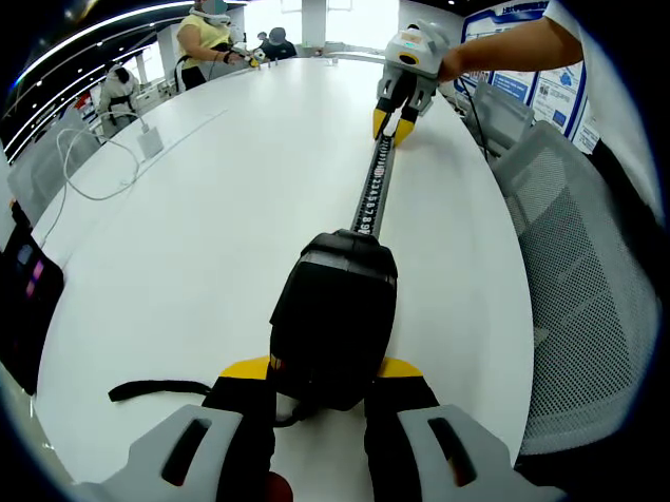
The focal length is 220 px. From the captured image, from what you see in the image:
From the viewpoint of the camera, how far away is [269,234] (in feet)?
0.661

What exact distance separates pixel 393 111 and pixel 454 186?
144 mm

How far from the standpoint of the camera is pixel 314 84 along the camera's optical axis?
0.572 metres

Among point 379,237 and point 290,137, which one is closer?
point 379,237

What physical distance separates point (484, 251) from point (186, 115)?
74.4 cm

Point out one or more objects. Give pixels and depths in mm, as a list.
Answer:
- black tape measure (335, 310): 72 mm
- blade (375, 189): 231 mm
- white table (209, 240): 193 mm

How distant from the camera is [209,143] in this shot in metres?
0.314

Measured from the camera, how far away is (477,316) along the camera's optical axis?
164 millimetres

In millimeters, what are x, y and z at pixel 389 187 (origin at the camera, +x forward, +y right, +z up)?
(252, 65, 75)

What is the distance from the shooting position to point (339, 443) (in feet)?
0.334

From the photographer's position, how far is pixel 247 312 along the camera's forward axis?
0.516ft

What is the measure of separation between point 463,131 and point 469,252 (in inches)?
16.09

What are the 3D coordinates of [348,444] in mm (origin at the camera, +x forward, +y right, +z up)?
(101, 10, -122)

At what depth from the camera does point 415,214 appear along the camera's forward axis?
0.228 m

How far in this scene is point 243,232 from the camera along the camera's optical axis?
0.201 meters

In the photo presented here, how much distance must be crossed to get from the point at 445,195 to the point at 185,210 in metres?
0.318

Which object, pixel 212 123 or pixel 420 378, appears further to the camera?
pixel 212 123

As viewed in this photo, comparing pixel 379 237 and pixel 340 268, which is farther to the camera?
pixel 379 237
